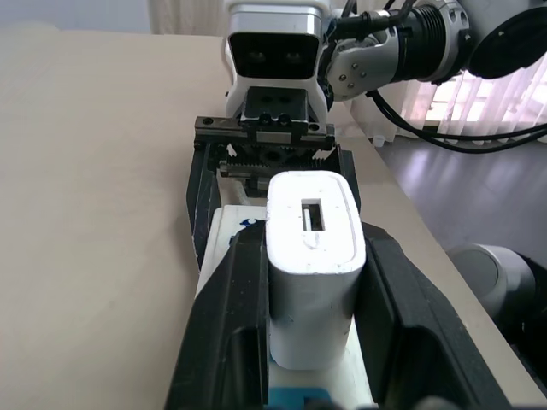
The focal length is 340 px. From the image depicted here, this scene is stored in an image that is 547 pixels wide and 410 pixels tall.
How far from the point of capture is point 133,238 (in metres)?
0.18

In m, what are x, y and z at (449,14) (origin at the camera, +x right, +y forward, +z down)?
(0.130, 0.246, -0.142)

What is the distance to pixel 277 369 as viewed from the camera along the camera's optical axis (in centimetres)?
9.3

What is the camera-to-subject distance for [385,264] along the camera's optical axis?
0.232 ft

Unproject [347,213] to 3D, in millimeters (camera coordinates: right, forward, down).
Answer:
(18, 84, 2)

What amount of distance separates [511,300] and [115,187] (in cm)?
35.5

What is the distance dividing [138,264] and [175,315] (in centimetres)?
3.7

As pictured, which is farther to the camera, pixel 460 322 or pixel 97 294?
pixel 97 294

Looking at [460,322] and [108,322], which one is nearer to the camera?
[460,322]

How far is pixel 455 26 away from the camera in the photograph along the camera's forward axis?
248 mm

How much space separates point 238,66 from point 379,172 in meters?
0.15

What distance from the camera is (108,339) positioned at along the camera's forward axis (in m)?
0.14

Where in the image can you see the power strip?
[225,248]

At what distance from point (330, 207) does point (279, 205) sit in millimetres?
13

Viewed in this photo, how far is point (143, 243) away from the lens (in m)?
0.18

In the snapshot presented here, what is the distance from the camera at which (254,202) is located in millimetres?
193

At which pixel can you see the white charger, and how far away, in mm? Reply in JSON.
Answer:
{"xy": [312, 255], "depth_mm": 73}

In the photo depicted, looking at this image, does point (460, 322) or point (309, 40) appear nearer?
point (460, 322)

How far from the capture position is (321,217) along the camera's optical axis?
0.280 ft
